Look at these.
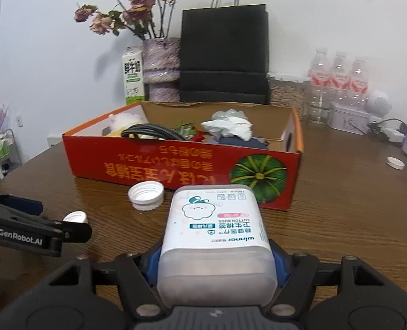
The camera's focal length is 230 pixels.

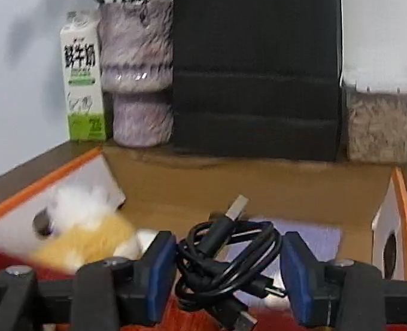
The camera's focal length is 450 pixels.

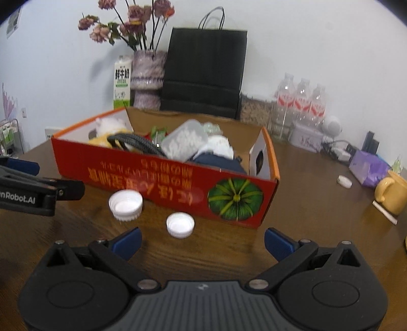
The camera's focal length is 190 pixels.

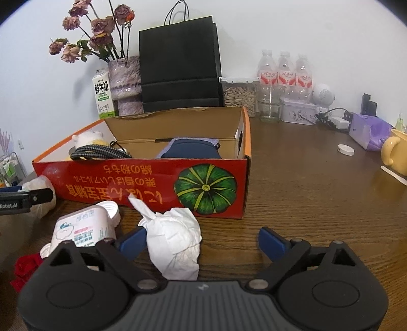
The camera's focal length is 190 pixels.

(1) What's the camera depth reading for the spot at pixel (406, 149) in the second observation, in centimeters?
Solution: 60.0
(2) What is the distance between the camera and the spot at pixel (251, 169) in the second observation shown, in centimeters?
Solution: 45.7
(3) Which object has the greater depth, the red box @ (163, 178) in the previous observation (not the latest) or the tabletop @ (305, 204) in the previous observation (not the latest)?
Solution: tabletop
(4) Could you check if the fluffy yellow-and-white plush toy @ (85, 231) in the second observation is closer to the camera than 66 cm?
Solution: yes
